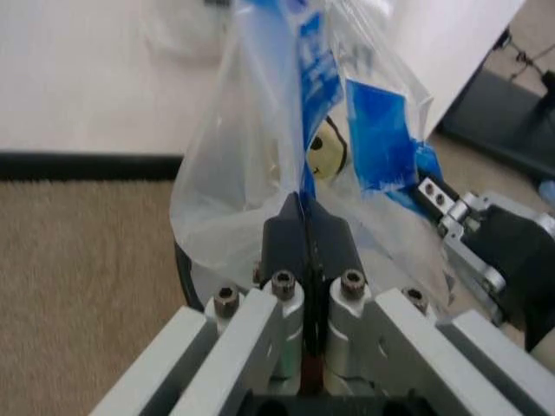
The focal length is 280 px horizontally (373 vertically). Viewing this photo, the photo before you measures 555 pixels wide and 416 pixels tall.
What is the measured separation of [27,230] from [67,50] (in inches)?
9.06

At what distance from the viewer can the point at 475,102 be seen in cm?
102.9

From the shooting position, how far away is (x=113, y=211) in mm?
499

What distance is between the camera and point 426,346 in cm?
6.4

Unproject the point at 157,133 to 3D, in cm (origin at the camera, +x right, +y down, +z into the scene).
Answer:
(-20.6, -10.0, 49.0)

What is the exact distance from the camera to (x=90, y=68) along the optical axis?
0.390m

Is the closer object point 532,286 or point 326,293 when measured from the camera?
point 326,293

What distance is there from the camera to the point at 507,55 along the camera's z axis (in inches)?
61.10

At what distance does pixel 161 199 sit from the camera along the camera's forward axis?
0.540 meters

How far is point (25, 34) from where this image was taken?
34.3 cm

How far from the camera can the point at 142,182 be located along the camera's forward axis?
0.541 metres

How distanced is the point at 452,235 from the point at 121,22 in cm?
41.5

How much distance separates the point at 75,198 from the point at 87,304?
152mm

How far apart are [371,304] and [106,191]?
54.9 cm

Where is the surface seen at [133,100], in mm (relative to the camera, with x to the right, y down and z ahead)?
(-223, -128, 437)

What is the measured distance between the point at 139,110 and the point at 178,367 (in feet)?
1.501

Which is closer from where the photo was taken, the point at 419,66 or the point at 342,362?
the point at 342,362

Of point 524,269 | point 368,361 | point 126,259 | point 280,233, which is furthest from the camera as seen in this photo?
point 126,259

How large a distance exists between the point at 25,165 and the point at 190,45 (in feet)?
1.036

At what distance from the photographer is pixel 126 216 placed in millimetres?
503

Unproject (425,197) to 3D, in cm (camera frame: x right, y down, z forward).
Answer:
(11.5, -0.8, 21.5)

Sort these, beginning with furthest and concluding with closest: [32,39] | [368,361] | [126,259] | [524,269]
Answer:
[126,259] > [32,39] > [524,269] > [368,361]

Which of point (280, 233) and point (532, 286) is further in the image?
point (532, 286)
